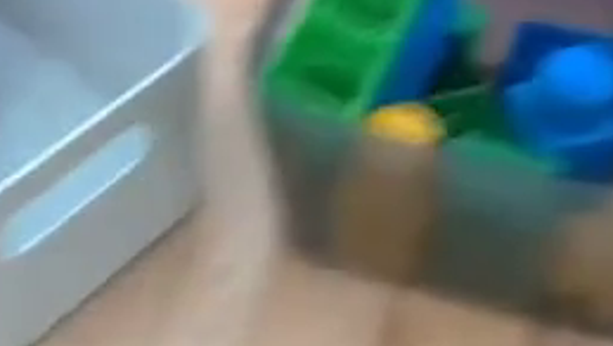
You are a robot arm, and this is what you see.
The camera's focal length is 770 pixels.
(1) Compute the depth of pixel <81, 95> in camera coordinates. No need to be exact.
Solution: Approx. 34 cm.
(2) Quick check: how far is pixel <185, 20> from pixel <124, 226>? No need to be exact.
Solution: Approx. 7 cm.
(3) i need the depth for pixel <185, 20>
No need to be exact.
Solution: Approx. 26 cm.
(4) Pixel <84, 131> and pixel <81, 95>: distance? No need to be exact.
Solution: Approx. 13 cm.
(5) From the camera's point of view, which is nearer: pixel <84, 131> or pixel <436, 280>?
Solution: Pixel <84, 131>.
